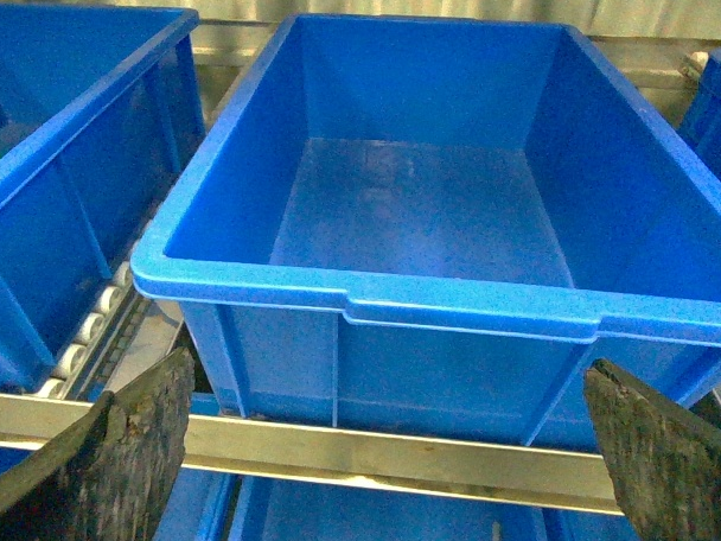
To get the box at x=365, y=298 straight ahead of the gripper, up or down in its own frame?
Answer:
Down.
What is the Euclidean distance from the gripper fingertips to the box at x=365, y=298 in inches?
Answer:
4.7 in.
